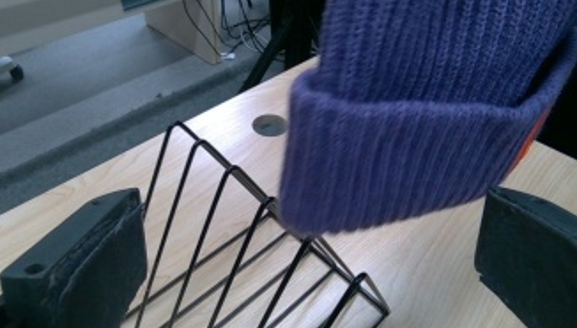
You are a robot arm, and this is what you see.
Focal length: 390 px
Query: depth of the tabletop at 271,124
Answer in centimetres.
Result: 53.6 centimetres
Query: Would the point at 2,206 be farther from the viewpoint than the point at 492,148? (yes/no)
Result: yes
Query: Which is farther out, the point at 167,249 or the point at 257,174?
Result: the point at 257,174
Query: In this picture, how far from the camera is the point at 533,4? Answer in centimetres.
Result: 13.4 centimetres
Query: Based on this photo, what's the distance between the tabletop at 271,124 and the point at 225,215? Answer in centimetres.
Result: 16.7 centimetres
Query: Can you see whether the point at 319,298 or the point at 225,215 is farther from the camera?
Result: the point at 225,215
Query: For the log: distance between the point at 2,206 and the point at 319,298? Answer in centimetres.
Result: 119.8 centimetres
